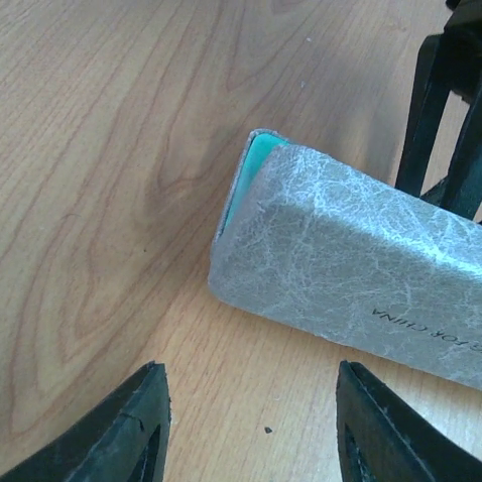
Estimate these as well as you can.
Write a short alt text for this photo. A grey case with a crinkled-looking surface lies on a wood-grain tabletop near black gripper fingers.
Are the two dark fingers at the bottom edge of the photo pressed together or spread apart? They are spread apart, with a gap between them.
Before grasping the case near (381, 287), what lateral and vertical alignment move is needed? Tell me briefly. Translate 1.3 inches to the right and 0.7 inches up.
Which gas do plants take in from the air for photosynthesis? Carbon dioxide
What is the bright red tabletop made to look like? The tabletop isn't bright red; it's a light brown surface with a wood-grain look.
